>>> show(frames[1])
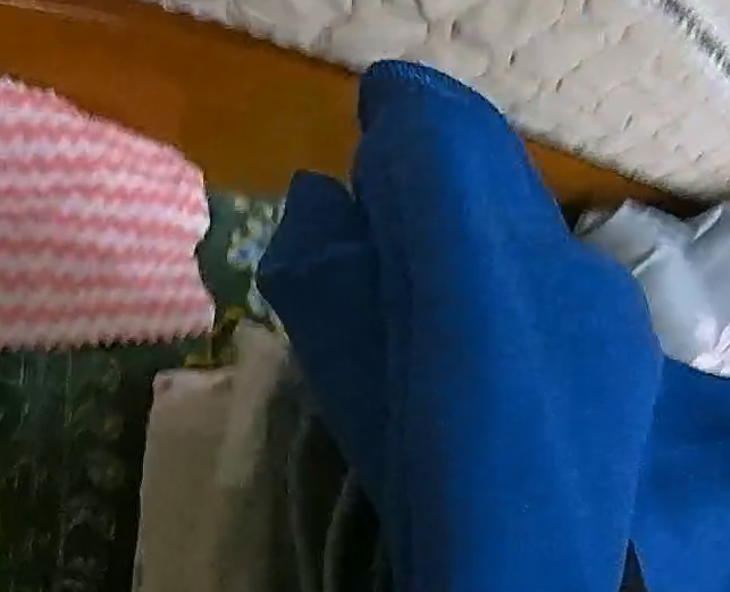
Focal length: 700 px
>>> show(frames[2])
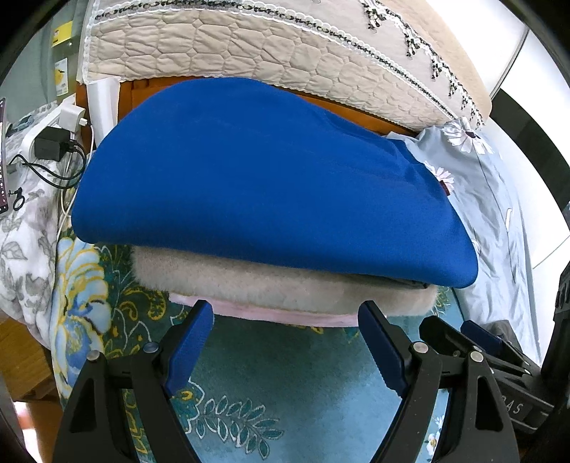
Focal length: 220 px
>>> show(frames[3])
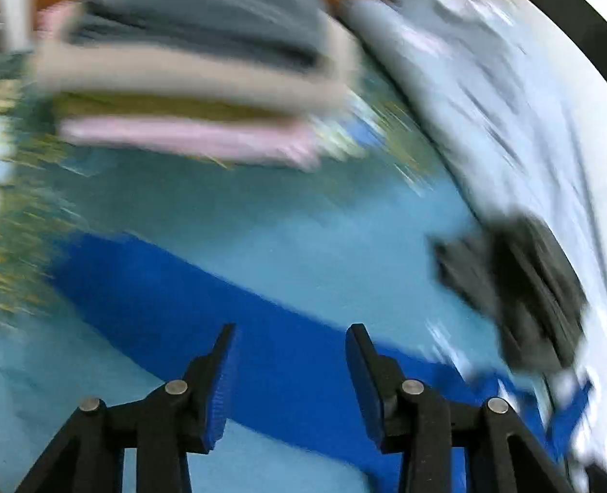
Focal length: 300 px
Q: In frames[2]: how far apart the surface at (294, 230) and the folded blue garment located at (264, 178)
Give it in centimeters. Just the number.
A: 3.4
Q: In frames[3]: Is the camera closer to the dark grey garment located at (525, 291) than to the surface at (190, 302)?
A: No
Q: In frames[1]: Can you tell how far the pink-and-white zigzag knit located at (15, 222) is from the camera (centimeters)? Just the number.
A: 32.5
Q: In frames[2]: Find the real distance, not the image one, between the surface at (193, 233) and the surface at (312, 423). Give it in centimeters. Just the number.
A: 25.6
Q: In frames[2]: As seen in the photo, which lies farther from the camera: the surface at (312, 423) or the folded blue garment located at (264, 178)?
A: surface at (312, 423)
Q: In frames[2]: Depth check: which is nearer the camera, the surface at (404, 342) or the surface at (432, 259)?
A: surface at (404, 342)
